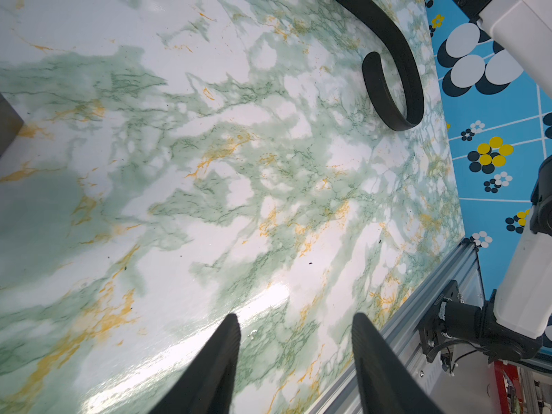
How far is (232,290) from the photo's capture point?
0.718 ft

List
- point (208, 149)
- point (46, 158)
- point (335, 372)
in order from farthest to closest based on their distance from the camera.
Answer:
point (335, 372) > point (208, 149) > point (46, 158)

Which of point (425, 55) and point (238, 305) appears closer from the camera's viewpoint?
point (238, 305)

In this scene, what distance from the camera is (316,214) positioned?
287 mm

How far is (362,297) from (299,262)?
13.1 centimetres

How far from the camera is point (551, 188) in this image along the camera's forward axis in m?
0.243

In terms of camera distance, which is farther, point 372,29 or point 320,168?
point 372,29

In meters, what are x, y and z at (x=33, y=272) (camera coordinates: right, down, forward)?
(-0.141, 0.035, 0.148)

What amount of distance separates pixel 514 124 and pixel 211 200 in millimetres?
743

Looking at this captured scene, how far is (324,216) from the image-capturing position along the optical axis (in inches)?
11.63

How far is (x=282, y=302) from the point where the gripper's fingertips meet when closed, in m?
0.159

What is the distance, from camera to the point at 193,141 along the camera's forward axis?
0.205 meters

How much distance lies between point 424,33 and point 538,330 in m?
0.637

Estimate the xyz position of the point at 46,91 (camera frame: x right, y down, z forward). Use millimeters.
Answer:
(-145, -69, 154)

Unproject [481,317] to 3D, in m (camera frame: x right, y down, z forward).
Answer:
(0.377, 0.190, 0.409)

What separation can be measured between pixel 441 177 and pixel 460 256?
0.658ft

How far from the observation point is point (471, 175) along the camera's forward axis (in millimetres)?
614

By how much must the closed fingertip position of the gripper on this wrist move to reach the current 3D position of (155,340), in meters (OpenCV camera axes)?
(-0.095, 0.046, 0.084)

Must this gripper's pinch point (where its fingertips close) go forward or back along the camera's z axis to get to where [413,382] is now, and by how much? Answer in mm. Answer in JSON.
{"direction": "back", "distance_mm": 35}

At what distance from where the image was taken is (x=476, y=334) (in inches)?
15.88

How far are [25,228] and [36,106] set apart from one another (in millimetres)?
70

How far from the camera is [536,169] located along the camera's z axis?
0.513 meters

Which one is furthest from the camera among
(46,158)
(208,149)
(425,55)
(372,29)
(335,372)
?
(425,55)

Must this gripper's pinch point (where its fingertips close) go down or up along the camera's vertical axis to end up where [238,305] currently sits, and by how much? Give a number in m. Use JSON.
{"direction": "down", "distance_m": 0.039}

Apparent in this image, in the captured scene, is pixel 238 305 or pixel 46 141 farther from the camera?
pixel 238 305

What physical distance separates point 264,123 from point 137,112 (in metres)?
0.117

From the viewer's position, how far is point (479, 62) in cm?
54.7
